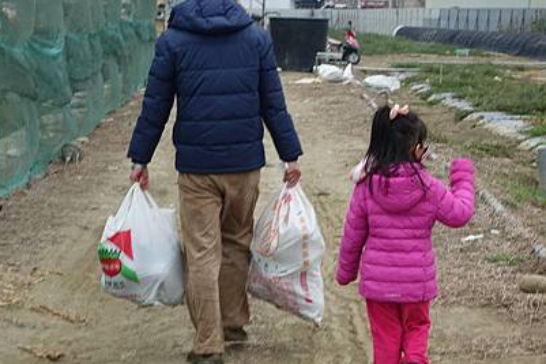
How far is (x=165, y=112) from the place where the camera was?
554 cm

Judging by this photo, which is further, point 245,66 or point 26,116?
point 26,116

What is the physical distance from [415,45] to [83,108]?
1380 inches

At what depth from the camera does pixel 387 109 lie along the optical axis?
493 centimetres

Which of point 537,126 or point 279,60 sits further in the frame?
point 279,60

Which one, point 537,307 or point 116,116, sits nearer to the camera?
point 537,307

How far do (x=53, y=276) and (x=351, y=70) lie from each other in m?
22.6

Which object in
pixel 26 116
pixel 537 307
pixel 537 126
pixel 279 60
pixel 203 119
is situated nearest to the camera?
pixel 203 119

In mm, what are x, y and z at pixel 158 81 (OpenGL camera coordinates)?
(-560, 493, -5483)

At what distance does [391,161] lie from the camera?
488 cm

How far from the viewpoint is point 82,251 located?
8410mm

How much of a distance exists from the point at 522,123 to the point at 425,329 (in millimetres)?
12252

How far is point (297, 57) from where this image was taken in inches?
1291

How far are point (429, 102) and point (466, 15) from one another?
157 ft

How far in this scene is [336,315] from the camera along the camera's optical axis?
21.8 feet

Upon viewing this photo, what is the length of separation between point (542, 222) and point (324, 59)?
23.6m

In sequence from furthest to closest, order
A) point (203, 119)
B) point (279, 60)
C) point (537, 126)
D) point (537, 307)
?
point (279, 60), point (537, 126), point (537, 307), point (203, 119)

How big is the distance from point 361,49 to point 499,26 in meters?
20.0

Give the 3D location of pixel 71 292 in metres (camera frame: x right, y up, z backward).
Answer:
(-1.30, -0.71, -7.22)

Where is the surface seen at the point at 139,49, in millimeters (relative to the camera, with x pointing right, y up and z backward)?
(-2580, 2553, -21671)

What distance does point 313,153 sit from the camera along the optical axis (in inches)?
551

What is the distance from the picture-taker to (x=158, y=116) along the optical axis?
5541mm

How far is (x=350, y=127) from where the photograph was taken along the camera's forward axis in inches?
659
